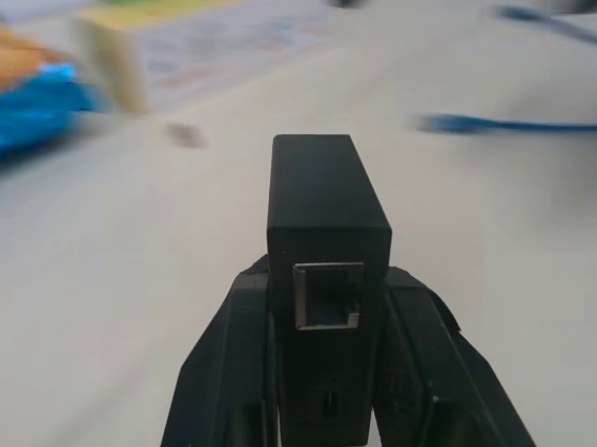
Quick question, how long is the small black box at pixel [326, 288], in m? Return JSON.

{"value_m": 0.070}

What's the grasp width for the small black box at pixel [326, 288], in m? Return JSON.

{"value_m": 0.019}

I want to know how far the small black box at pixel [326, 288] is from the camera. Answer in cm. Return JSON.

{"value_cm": 6.9}

